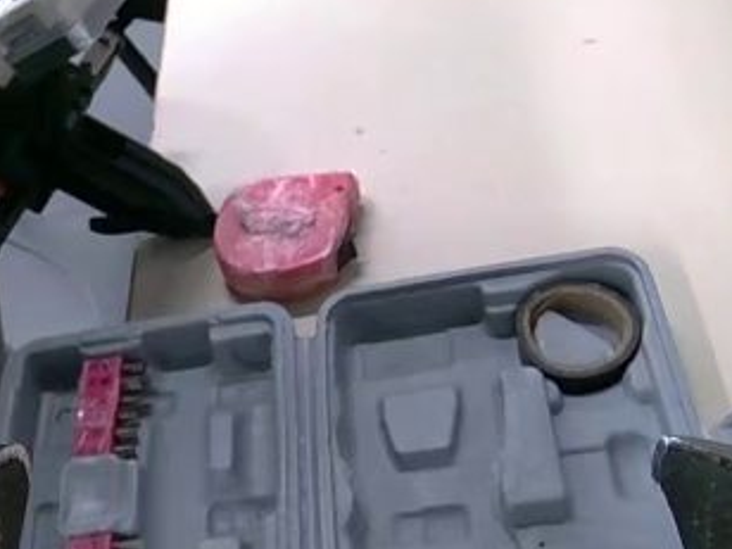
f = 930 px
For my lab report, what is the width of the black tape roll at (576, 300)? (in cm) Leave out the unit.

4.2

